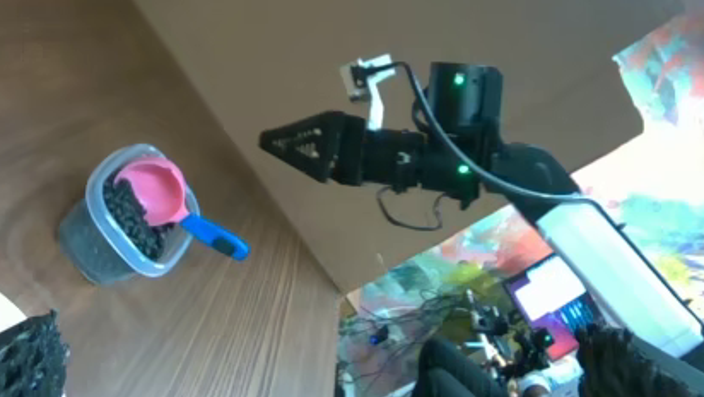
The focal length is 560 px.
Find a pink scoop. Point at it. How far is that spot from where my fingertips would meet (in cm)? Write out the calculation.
Where the fingertips would meet: at (328, 349), depth ≈ 9.5 cm
Pink scoop: at (156, 178), depth ≈ 58.4 cm
Forward = object depth - fingertip depth = 58.4 - 9.5 = 48.9 cm
Right of the fingertips ≈ -18.7 cm
Down from the fingertips ≈ -0.6 cm
Distance = √(forward² + right² + down²) = √(48.9² + (-18.7)² + (-0.6)²) = 52.4 cm
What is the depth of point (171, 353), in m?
0.58
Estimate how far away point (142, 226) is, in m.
0.55
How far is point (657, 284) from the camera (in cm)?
50.4
